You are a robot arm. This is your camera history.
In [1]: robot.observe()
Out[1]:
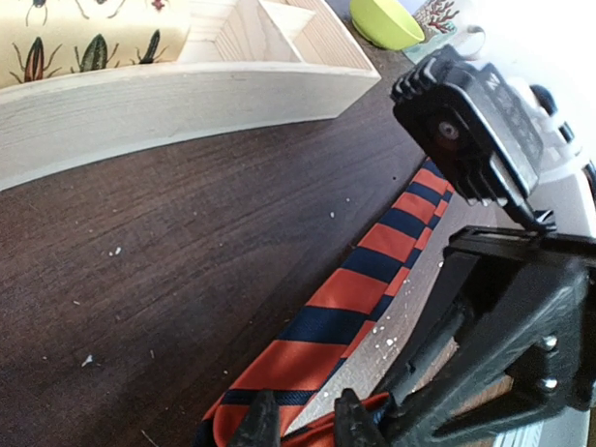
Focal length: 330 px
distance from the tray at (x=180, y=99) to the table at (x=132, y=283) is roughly 81mm
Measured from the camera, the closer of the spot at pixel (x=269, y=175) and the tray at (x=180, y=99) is the tray at (x=180, y=99).
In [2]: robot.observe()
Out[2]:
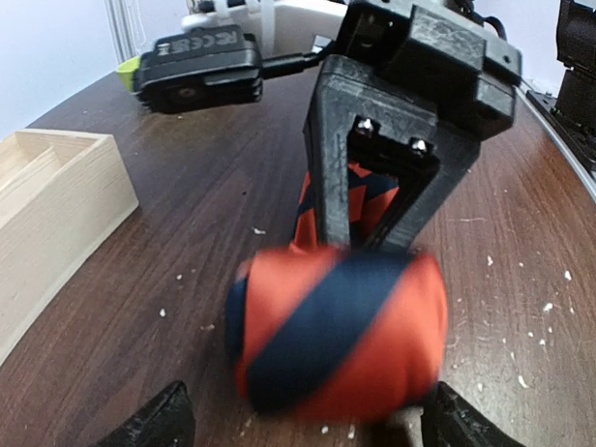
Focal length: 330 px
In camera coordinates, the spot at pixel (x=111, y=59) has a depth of 555mm.
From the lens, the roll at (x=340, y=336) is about 78mm away.
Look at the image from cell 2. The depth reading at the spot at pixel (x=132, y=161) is 245mm.
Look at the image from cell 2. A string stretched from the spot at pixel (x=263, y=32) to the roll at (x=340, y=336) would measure 114mm.
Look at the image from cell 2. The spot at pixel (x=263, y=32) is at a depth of 115mm.
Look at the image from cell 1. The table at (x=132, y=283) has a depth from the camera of 124mm.
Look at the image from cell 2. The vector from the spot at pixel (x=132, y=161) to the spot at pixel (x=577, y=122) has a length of 452mm.
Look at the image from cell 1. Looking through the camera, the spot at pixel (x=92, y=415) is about 93mm away.
